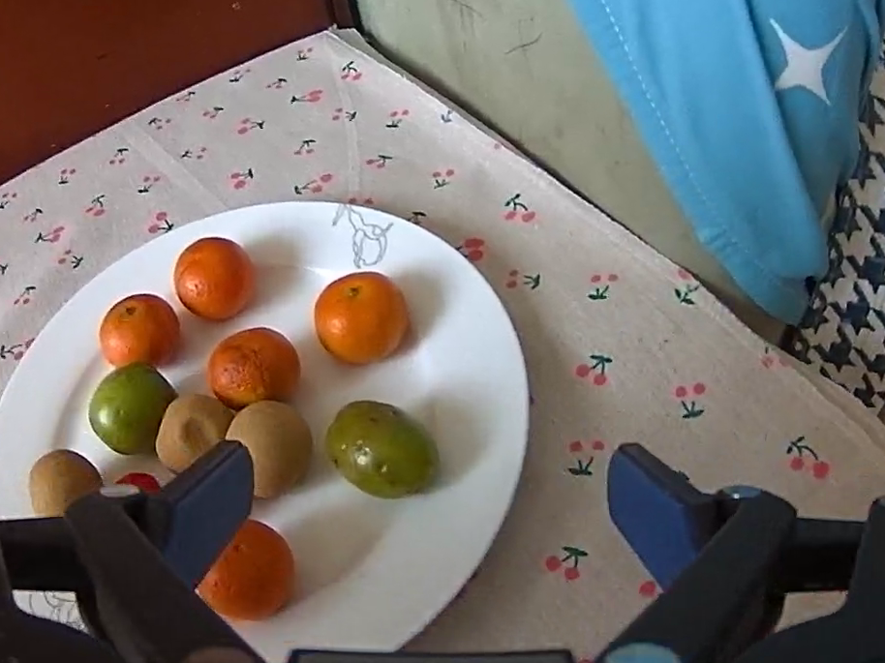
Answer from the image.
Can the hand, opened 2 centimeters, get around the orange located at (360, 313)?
No.
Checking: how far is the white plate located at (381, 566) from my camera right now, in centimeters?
19.5
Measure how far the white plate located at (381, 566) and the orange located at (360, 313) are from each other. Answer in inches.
3.3
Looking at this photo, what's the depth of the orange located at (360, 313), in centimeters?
23.7
